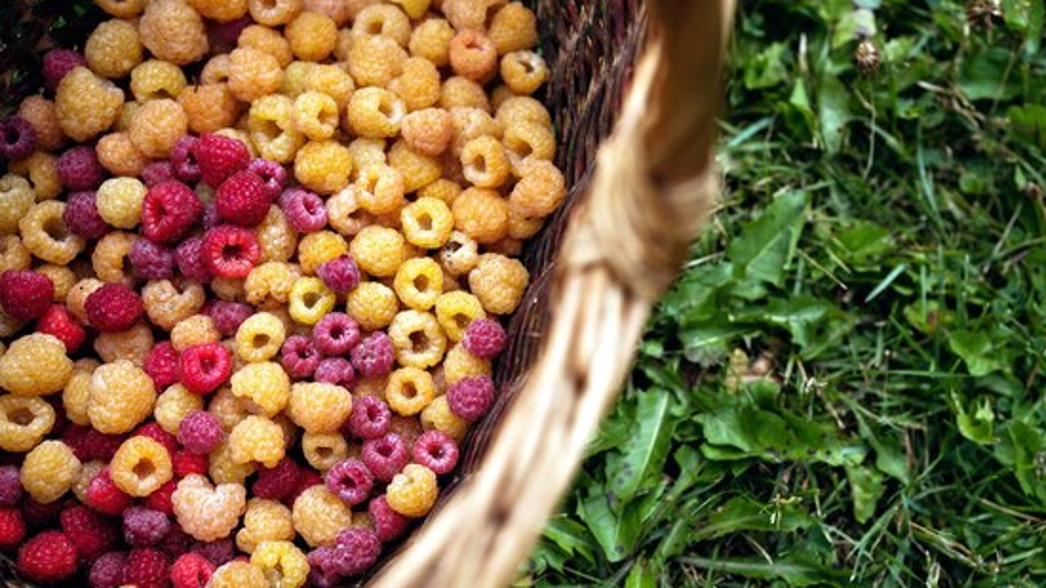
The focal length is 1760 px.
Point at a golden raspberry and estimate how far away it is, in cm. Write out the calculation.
Position in the image: (120, 396)
Edge pixels: (109, 432), (132, 362)
Apparent size = √((132 − 109)² + (432 − 362)²) = 74 px
True size ≈ 2.1 cm
Distance = focal length × true size / apparent size = 1760 × 2.1 / 74 = 49.9 cm
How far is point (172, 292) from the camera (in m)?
0.517
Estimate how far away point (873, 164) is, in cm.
59.9
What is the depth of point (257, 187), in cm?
51.2
